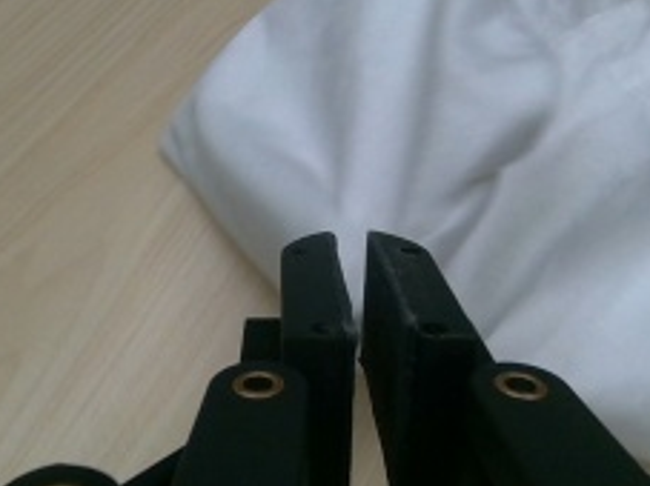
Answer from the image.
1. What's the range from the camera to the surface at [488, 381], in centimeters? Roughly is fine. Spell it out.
Seven centimetres
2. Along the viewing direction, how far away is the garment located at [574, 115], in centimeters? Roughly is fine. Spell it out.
Sixteen centimetres
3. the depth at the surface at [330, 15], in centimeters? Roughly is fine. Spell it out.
Eighteen centimetres
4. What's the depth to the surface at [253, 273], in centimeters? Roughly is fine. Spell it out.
Nineteen centimetres
